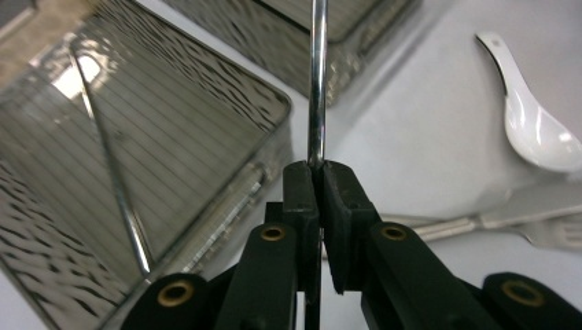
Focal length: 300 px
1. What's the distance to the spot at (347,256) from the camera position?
7.3 cm
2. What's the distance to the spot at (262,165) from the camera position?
17.3 cm
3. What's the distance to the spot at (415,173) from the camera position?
21.9 cm
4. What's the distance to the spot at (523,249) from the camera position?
19.8 cm
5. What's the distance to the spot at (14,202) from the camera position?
21.6 cm
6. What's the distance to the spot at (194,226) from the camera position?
14.3 cm
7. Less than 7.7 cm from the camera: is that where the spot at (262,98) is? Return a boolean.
False
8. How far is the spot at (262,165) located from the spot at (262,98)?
4.1 cm
